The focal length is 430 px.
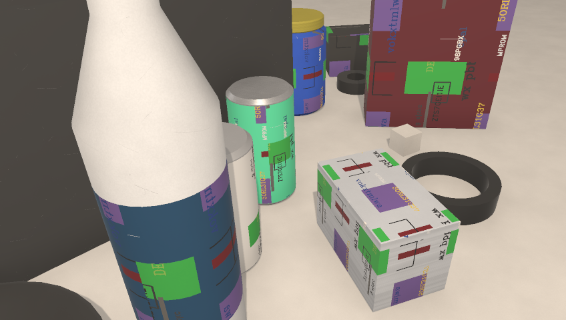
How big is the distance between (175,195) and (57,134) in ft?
0.604

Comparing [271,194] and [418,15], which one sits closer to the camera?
[271,194]

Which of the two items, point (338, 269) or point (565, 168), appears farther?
point (565, 168)

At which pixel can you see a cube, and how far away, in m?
(405,140), 0.512 m

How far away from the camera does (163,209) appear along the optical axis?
217mm

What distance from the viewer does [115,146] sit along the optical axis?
0.197m

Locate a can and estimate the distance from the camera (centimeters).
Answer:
(268, 132), 40.3 centimeters

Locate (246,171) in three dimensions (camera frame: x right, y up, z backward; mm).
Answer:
(-28, -9, -325)

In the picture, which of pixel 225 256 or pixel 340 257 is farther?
pixel 340 257

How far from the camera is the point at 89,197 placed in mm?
384

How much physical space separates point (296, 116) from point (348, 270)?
309 millimetres

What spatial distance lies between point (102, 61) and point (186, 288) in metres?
0.135

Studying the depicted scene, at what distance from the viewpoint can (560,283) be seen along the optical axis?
13.86 inches

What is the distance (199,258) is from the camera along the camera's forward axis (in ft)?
0.798

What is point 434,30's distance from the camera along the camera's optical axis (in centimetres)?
51.4

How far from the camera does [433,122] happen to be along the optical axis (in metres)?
0.579

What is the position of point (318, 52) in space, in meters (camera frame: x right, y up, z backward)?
(0.048, 0.147, -0.585)

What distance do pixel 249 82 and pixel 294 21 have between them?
17.6 cm

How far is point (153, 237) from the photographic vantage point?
0.226 meters
